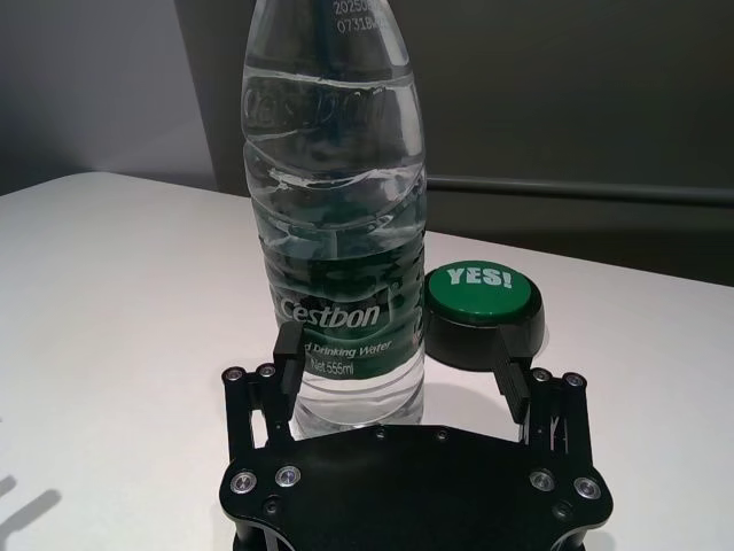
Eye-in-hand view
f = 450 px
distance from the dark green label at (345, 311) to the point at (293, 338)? Approximately 0.021 meters.
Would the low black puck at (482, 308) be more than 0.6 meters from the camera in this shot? no
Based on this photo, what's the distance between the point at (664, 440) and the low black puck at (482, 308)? Straight line: 0.111 meters.
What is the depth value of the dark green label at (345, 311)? Estimated at 0.158 meters.
